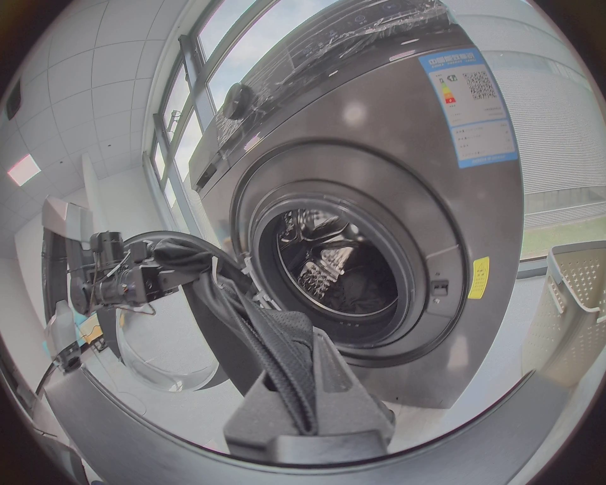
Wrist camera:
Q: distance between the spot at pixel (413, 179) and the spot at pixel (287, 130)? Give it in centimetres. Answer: 15.5 centimetres
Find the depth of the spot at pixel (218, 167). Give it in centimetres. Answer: 28.5 centimetres
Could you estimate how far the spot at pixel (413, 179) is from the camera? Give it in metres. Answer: 0.134 metres
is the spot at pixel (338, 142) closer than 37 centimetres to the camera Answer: Yes
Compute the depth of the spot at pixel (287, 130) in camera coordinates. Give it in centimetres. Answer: 18.0 centimetres
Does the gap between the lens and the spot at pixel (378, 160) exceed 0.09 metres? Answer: Yes
